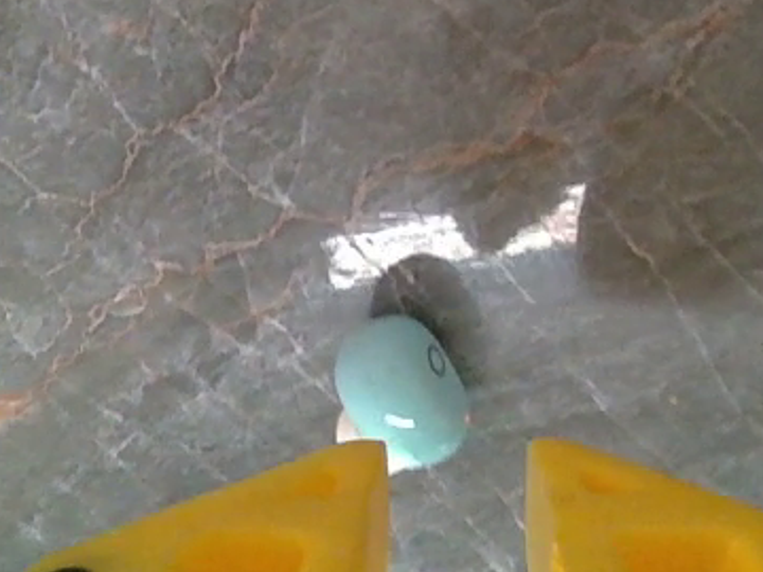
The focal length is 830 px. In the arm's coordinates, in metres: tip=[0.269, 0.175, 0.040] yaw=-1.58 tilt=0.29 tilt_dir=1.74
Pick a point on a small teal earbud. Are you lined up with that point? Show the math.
Small teal earbud: pixel (397, 384)
Spot straight below the gripper: (509, 340)
Offset right in the picture ≈ -0.013 m
Offset up in the picture ≈ -0.001 m
Picture right, in the arm's axes = (cos(yaw), sin(yaw)) = (cos(-1.58), sin(-1.58)) = (-0.009, -1.000)
Picture up, in the arm's axes = (-sin(yaw), cos(yaw)) = (1.000, -0.009)
Move = offset right × picture right + offset up × picture up = -0.013 × (-0.009, -1.000) + (-0.001) × (1.000, -0.009) = (-0.001, 0.013) m
Goal = tip + move = (0.269, 0.175) + (-0.001, 0.013) = (0.268, 0.188) m
Length of the move = √((-0.001)² + 0.013²) = 0.013 m
Lined up (within 0.02 m)? 0.013 < 0.02, so yes
